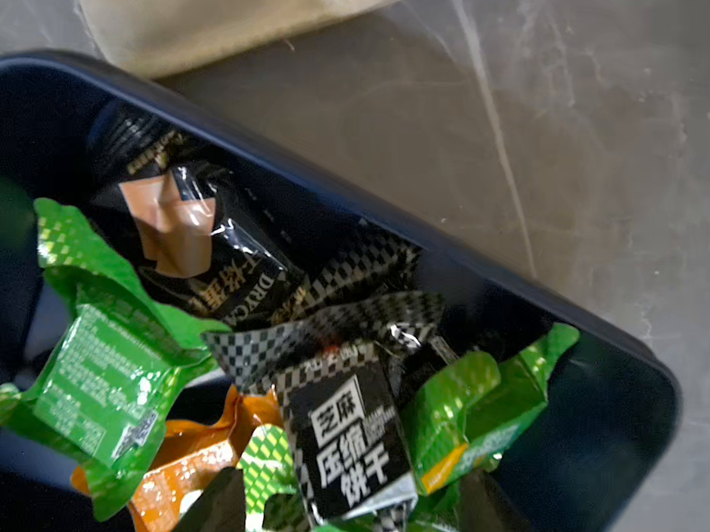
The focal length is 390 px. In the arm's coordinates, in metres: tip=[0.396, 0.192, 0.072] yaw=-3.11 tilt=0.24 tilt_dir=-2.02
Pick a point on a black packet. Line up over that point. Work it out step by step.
Black packet: at (350, 445)
Where the gripper would land: (339, 434)
Gap right in the image ≈ 0.003 m
Gap up in the image ≈ -0.003 m
Image right, in the arm's axes = (cos(yaw), sin(yaw)) = (cos(-3.11), sin(-3.11)) = (-1.000, -0.032)
Image up, in the arm's axes = (-sin(yaw), cos(yaw)) = (0.032, -1.000)
Move = gap right × image right + gap up × image up = 0.003 × (-1.000, -0.032) + (-0.003) × (0.032, -1.000) = (-0.003, 0.003) m
New position = tip + move = (0.396, 0.192) + (-0.003, 0.003) = (0.393, 0.195) m
Distance to move = √((-0.003)² + 0.003²) = 0.004 m
Already lined up (within 0.02 m)? 0.004 < 0.02, so yes
